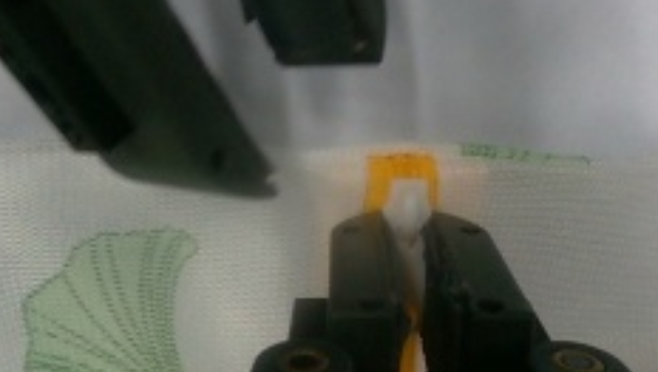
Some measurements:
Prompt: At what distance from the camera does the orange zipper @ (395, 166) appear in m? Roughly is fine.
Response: 0.11 metres

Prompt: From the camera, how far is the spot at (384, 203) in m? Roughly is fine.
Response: 0.11 metres

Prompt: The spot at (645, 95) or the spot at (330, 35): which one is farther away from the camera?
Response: the spot at (645, 95)

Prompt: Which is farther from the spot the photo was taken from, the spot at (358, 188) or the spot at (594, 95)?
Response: the spot at (594, 95)

